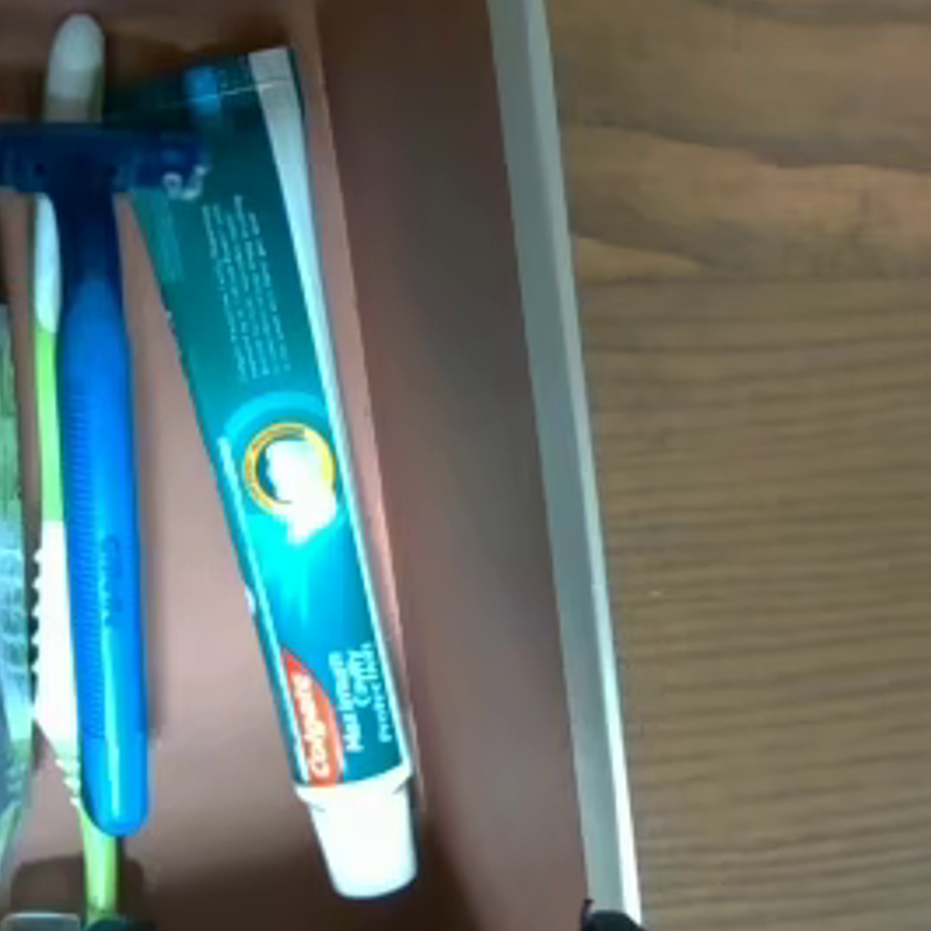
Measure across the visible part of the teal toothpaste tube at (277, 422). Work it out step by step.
True span: about 14.3 cm
Edges: (199, 69), (382, 893)
Span in the image = sqrt((382 - 199)^2 + (893 - 69)^2) = 844 px
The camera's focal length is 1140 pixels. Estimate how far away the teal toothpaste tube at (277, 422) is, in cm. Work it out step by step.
Depth = focal length * true span / span in the image = 1140 * 14.3 / 844 = 19.3 cm
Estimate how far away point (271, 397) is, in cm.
18.8
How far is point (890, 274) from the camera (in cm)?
22.6
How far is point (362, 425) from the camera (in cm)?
20.7
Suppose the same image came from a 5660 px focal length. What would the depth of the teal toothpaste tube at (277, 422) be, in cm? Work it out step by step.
Depth = focal length * true span / span in the image = 5660 * 14.3 / 844 = 95.9 cm
